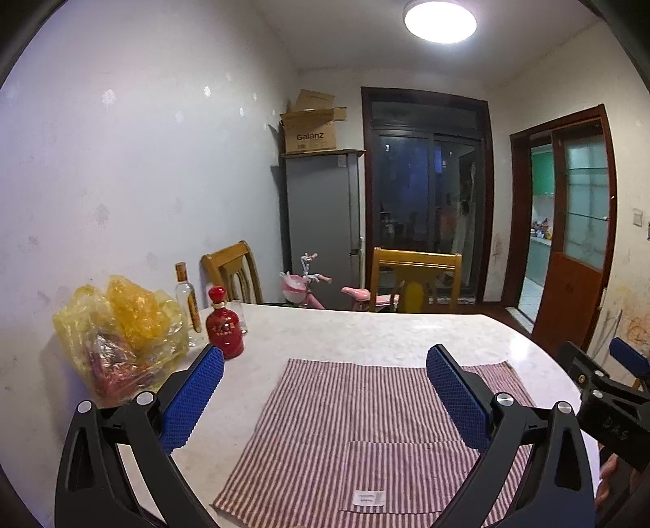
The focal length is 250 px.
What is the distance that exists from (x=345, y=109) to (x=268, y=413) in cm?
212.0

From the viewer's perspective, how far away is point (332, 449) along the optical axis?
361 mm

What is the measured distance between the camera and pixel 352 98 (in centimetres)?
224.1

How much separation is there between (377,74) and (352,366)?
293.1 cm

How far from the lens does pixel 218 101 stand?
3.204 ft

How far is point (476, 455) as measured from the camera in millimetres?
293

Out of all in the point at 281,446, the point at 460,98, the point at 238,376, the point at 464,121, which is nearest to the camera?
the point at 281,446

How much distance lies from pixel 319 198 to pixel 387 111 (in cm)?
152.8

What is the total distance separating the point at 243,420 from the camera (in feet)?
1.389

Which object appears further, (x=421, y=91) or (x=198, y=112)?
(x=421, y=91)

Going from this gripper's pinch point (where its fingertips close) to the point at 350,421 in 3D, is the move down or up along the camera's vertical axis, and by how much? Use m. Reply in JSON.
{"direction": "down", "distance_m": 0.252}

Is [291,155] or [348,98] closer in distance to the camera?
[291,155]

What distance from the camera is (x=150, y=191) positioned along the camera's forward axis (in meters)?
0.680

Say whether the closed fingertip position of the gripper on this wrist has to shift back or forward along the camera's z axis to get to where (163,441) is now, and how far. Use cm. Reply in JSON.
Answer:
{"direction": "back", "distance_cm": 7.2}

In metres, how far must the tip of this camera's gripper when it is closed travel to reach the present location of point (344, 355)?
0.556

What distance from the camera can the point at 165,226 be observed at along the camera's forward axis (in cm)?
79.0

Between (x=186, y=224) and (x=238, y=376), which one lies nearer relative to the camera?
(x=238, y=376)

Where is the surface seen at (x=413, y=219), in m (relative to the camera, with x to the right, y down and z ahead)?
(1.027, -0.632, 2.708)

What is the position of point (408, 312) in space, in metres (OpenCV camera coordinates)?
(0.380, 0.172, 1.082)

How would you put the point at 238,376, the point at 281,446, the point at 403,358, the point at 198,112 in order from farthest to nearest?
1. the point at 198,112
2. the point at 403,358
3. the point at 238,376
4. the point at 281,446

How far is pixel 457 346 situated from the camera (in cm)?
65.2

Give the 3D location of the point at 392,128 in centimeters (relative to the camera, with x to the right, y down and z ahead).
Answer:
(76.7, -162.5, 238.5)

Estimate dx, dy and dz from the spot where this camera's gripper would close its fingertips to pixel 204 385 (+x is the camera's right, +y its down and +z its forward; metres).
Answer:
(-0.053, 0.014, -0.036)

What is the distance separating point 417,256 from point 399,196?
72.55 inches

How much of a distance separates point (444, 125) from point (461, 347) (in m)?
2.697

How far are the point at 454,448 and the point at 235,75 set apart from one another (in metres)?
1.816

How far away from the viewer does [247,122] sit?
1.318 metres
